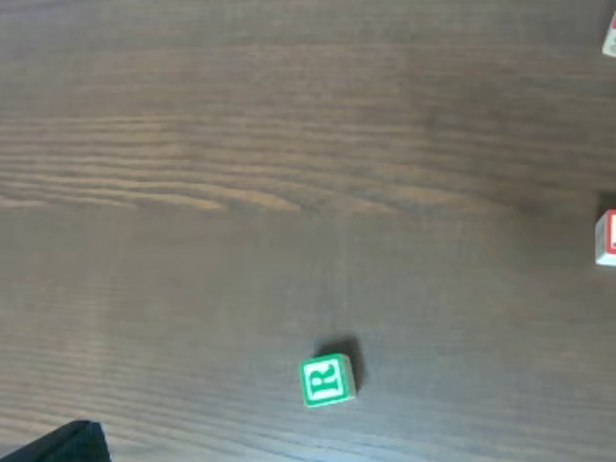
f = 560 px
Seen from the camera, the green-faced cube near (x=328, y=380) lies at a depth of 35.9 cm.
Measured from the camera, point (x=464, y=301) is 37.9 cm away.
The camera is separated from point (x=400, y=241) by 40.2 cm.
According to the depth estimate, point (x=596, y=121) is 38.9 cm from the camera.
